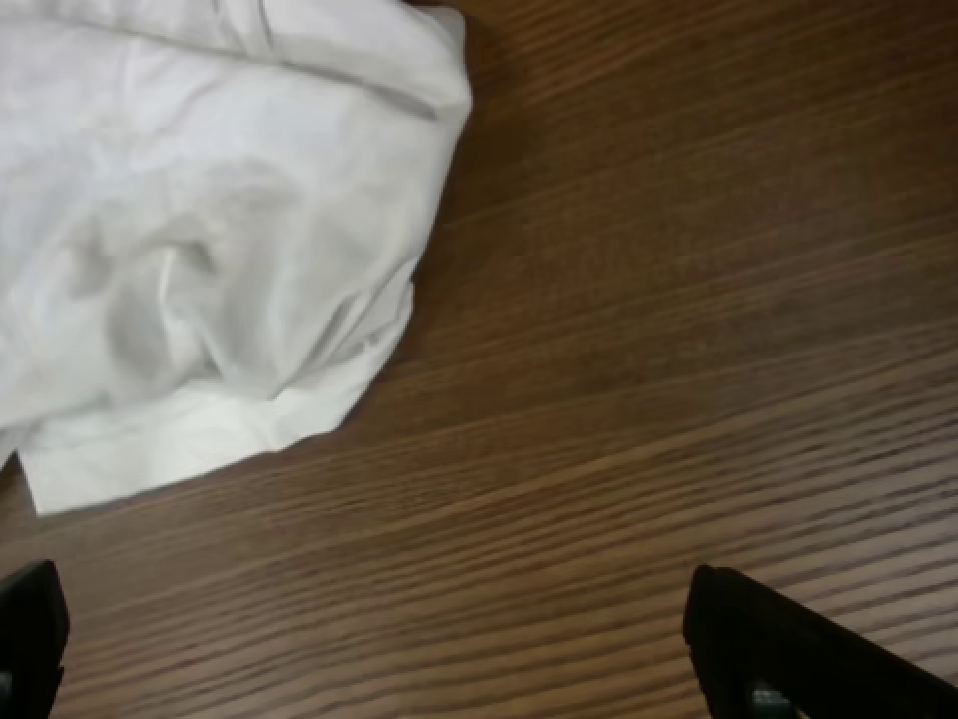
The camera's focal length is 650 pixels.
Work out how much the end effector should move sideways and vertically to point at the white fabric near x=100, y=192. Round it.
That's 4in left and 1in up.
